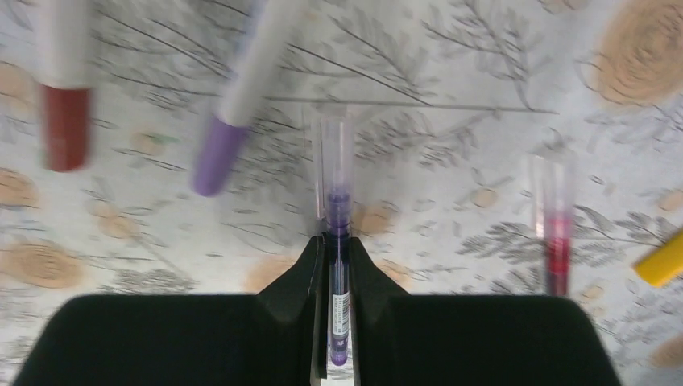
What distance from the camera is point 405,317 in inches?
1.29

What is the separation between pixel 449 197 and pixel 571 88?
58mm

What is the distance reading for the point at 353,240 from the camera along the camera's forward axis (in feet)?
0.444

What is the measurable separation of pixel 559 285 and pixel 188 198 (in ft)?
0.576

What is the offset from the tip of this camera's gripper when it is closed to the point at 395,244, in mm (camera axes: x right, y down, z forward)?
(26, 3, 7)

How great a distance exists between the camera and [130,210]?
0.137m

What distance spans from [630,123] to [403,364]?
0.153m

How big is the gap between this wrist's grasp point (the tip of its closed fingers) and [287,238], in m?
0.022

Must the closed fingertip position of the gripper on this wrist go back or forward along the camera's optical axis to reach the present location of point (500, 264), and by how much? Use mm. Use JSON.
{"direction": "forward", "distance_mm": 19}

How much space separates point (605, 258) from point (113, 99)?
8.85 inches

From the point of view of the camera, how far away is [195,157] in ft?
0.414

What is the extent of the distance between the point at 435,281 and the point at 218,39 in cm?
14.0

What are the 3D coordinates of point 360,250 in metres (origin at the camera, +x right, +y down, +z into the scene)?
(0.006, 0.019, 0.122)

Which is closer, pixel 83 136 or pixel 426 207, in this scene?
pixel 83 136

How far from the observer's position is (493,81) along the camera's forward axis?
0.119 metres

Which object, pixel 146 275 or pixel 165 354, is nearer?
pixel 165 354

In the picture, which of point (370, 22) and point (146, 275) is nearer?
point (370, 22)

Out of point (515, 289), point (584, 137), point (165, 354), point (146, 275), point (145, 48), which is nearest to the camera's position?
point (165, 354)

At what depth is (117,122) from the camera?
0.384ft

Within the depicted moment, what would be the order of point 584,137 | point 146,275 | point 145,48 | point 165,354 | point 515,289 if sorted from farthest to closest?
point 515,289
point 146,275
point 584,137
point 145,48
point 165,354

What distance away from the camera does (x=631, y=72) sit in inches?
4.76

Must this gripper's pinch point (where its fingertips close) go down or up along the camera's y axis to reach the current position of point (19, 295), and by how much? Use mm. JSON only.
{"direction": "down", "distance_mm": 26}

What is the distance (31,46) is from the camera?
0.103 metres

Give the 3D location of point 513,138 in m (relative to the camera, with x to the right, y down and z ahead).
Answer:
(0.065, -0.022, 0.132)

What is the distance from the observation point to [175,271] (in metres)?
0.155

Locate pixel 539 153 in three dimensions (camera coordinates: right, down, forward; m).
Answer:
(0.078, -0.017, 0.136)
